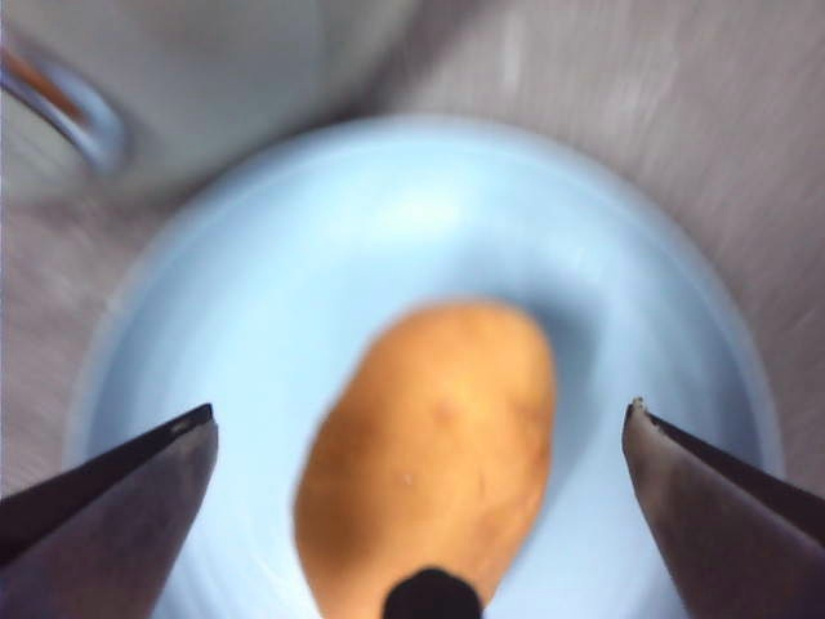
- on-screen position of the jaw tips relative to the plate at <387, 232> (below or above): below
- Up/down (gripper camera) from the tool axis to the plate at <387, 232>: up
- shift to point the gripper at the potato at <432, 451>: right by 2mm and down by 5mm
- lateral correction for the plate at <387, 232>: left by 12mm
